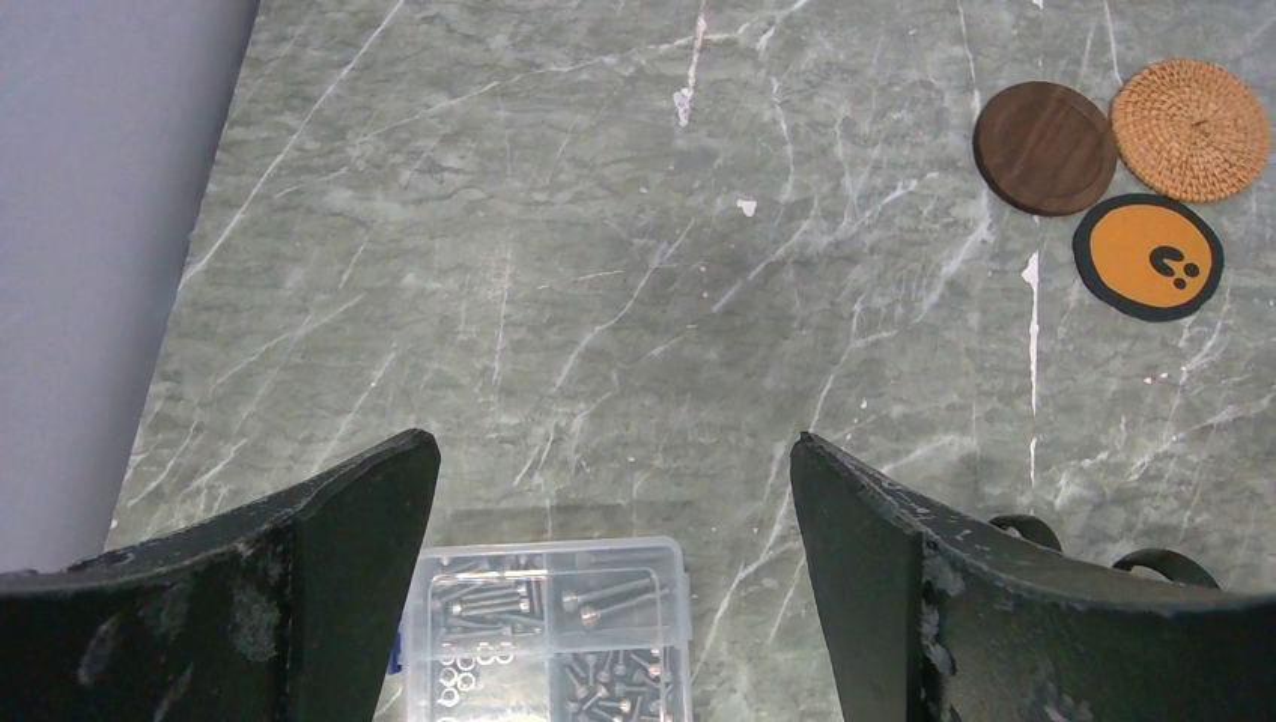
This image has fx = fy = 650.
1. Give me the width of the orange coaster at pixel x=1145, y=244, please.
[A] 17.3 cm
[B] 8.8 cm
B
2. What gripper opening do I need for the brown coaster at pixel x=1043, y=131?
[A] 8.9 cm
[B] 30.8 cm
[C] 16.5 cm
A
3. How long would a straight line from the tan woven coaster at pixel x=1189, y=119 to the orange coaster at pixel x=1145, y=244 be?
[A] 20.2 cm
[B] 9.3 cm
B
